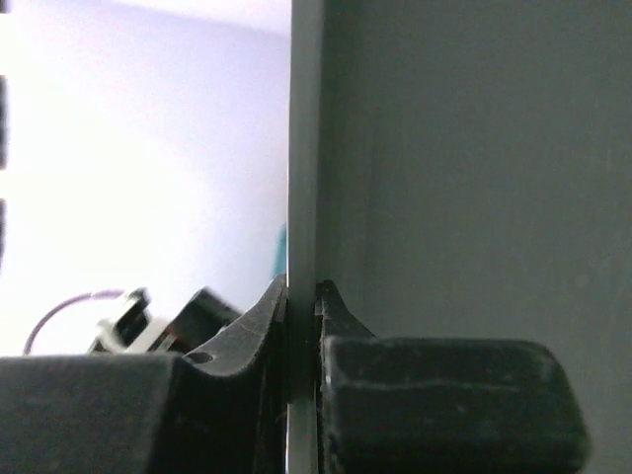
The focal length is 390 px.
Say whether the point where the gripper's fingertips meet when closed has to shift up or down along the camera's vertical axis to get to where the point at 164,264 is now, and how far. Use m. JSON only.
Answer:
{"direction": "down", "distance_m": 0.052}

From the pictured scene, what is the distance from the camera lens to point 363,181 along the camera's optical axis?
0.519 ft

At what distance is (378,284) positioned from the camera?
165 mm

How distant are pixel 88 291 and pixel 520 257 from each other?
37.99 inches

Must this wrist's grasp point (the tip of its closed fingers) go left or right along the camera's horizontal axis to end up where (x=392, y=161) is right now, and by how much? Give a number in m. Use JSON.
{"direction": "right", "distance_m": 0.031}

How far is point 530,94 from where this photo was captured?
162 millimetres

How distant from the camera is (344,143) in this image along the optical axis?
6.09 inches

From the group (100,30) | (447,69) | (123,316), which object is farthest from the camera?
(100,30)

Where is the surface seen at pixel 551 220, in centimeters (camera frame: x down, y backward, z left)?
(-0.6, -17.2, -10.2)

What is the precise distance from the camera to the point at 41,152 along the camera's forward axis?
834mm

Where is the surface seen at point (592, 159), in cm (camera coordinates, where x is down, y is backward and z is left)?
(-3.3, -17.0, -11.9)

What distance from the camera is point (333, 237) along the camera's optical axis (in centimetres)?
15.9

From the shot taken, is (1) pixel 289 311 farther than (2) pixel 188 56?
No

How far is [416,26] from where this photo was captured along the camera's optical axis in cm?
15.3

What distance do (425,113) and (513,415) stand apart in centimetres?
14.4

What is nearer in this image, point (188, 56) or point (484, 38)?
point (484, 38)

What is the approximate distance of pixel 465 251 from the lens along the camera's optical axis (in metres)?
0.17

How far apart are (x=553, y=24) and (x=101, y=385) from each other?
0.20m

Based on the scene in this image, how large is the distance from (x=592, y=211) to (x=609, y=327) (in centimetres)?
5.9

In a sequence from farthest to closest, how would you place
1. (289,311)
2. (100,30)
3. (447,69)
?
1. (100,30)
2. (447,69)
3. (289,311)

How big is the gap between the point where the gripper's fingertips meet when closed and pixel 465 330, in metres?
0.08

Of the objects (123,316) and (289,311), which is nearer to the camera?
(289,311)

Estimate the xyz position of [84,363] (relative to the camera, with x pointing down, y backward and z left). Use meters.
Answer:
(0.011, -0.033, 0.020)

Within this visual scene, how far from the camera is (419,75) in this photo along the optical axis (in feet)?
0.51

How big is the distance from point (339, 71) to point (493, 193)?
0.08m

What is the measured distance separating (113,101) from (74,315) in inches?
19.13

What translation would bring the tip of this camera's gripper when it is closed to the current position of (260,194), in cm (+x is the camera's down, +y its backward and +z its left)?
(-10.9, -74.1, 14.2)
